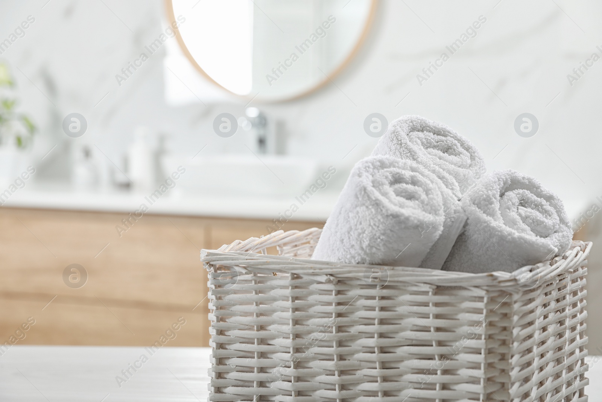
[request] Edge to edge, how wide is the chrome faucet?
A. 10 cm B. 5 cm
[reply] B.
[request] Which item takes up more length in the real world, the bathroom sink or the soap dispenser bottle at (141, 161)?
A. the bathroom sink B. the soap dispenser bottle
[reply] A.
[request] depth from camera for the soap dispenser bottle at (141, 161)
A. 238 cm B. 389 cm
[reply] A.
